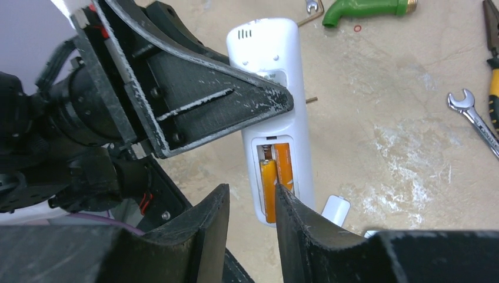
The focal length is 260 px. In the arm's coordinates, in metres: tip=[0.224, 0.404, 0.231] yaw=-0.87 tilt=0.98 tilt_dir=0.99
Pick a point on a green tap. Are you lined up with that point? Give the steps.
Green tap: pixel (338, 11)
Where the gripper would land if lowered vertically: (266, 187)
Error right in the picture ~ 0.042 m
Error up in the picture ~ 0.212 m
Picture right, in the arm's axes = (cos(yaw), sin(yaw)) = (cos(-0.87), sin(-0.87)) = (0.645, -0.764)
Picture up, in the arm's axes = (-sin(yaw), cos(yaw)) = (0.764, 0.645)
Move = error right * picture right + error up * picture up = 0.042 * (0.645, -0.764) + 0.212 * (0.764, 0.645) = (0.189, 0.105) m
Target = tip + move = (0.224, 0.404) + (0.189, 0.105) = (0.413, 0.509) m
Distance to move = sqrt(0.189**2 + 0.105**2) = 0.216 m
Lined up (within 0.02 m)? 0.216 >= 0.02, so no
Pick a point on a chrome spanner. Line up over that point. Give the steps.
Chrome spanner: pixel (463, 106)
Where the gripper would land if lowered vertically: (266, 187)
Error right in the picture ~ 0.168 m
Error up in the picture ~ 0.082 m
Picture right, in the arm's axes = (cos(yaw), sin(yaw)) = (cos(-0.87), sin(-0.87)) = (0.645, -0.764)
Picture up, in the arm's axes = (-sin(yaw), cos(yaw)) = (0.764, 0.645)
Move = error right * picture right + error up * picture up = 0.168 * (0.645, -0.764) + 0.082 * (0.764, 0.645) = (0.171, -0.075) m
Target = tip + move = (0.224, 0.404) + (0.171, -0.075) = (0.395, 0.329) m
Distance to move = sqrt(0.171**2 + (-0.075)**2) = 0.187 m
Lined up before moving (within 0.02 m)? 0.187 >= 0.02, so no
